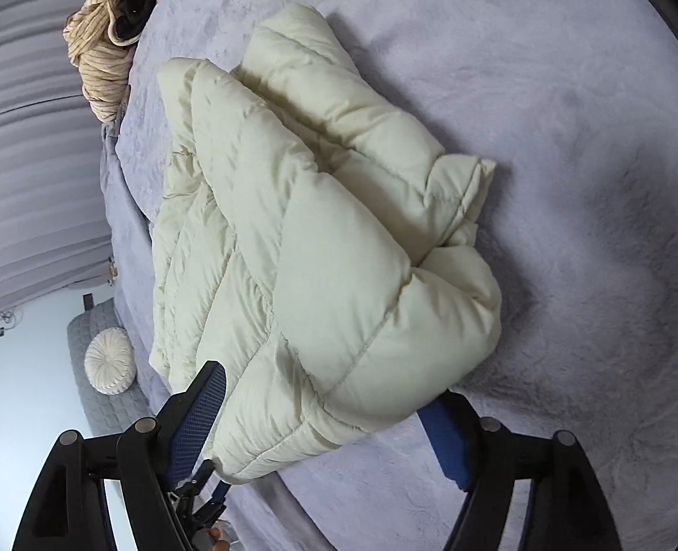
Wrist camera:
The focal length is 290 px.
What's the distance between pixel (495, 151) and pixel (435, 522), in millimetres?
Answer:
203 millimetres
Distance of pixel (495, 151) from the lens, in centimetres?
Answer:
8.4 centimetres
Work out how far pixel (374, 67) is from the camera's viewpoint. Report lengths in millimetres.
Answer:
108 millimetres
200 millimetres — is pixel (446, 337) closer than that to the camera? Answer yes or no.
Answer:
yes
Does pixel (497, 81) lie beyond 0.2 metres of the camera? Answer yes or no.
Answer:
no
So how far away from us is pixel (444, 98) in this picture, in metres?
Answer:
0.092 metres
